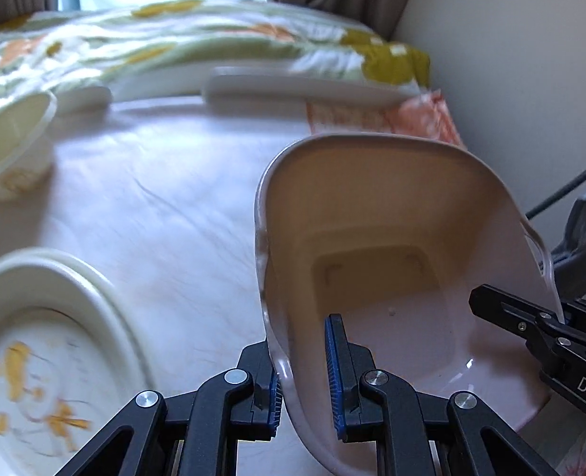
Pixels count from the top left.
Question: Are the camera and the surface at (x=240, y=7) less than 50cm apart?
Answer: no

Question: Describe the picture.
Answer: A black gripper holds a pale, rounded container over a white surface, with a patterned plate and a white cup to the left and floral fabric behind.

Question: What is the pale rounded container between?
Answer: The gripper's fingers

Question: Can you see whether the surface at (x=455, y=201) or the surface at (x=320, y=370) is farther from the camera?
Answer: The surface at (x=455, y=201) is further.

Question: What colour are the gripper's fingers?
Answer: Black

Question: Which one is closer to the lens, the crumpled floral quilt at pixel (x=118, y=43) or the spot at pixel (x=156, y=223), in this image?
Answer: The spot at pixel (x=156, y=223), by the look of it.

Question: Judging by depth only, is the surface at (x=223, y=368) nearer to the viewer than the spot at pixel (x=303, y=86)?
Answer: yes

